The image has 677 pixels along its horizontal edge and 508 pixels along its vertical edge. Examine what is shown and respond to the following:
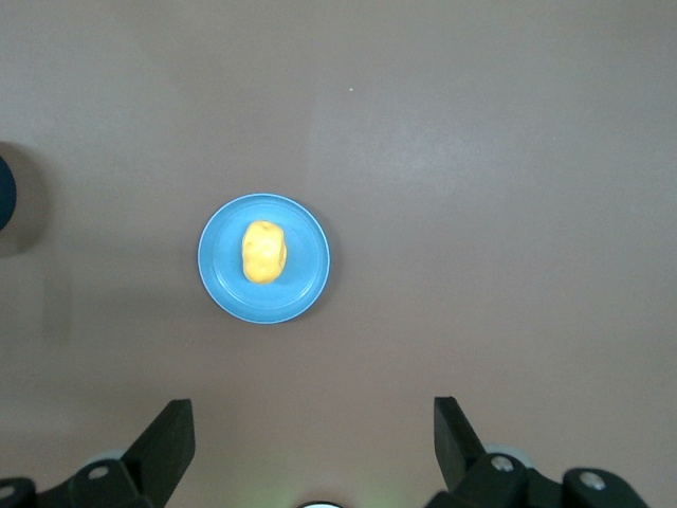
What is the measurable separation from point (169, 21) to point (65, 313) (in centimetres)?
47.8

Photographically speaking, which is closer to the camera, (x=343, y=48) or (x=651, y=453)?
(x=343, y=48)

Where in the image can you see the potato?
(262,252)

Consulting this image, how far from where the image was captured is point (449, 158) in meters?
0.61

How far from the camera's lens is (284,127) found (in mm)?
609

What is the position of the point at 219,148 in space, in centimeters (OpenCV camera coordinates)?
(-18.3, -16.1, 61.3)

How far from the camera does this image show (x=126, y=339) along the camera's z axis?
658mm

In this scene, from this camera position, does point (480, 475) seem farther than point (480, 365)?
No

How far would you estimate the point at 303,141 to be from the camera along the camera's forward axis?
2.007 feet

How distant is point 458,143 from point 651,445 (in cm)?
60.4

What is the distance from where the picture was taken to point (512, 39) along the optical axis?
590mm

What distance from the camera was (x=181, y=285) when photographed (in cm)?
64.5

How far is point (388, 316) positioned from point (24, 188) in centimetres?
59.7

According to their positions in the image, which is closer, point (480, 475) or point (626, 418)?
point (480, 475)

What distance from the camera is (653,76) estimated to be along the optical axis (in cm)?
59.7

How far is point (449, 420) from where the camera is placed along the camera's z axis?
129 mm

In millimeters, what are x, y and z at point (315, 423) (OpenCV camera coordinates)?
(-42, 280, 681)
